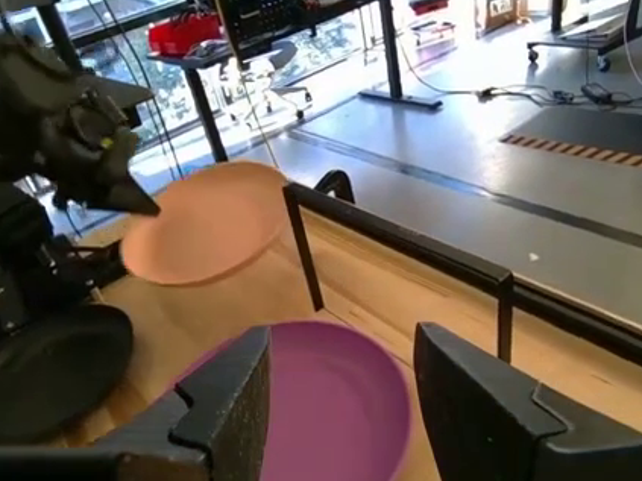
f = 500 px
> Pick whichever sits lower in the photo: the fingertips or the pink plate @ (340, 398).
The pink plate @ (340, 398) is lower in the photo.
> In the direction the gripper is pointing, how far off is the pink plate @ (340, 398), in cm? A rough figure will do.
Still 22 centimeters.
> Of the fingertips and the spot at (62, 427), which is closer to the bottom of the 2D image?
The spot at (62, 427) is closer to the bottom edge than the fingertips.
